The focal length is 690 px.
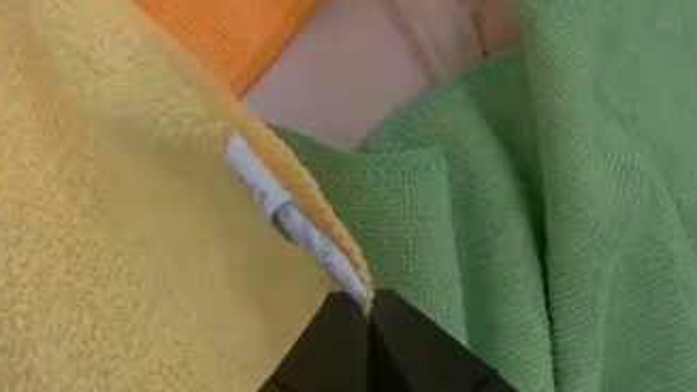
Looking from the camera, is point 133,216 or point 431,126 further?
point 431,126

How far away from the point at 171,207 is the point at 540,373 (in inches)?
4.47

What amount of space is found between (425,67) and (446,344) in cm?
15.4

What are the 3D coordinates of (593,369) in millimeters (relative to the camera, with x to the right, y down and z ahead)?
(71, 51, 210)

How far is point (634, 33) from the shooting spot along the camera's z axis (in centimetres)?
25.5

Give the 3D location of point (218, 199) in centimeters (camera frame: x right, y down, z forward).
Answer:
(-3.3, 0.1, 17.4)

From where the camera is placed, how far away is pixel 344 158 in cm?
19.2

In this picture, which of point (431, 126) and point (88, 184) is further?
point (431, 126)

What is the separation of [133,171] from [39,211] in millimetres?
26

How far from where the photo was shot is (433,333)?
0.090 meters

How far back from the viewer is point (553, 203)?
0.210 metres

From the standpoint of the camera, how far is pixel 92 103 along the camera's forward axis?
16.9 cm

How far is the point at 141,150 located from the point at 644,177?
0.153m

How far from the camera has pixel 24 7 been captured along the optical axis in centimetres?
16.8

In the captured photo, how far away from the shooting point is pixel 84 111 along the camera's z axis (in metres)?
0.171

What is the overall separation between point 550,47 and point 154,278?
131 millimetres

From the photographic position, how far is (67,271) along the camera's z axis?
0.173 meters

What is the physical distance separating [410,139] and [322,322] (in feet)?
0.430

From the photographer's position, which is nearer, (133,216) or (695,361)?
(133,216)

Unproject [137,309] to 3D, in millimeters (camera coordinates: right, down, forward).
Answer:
(-56, 30, 178)

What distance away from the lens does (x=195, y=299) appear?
18.3 centimetres
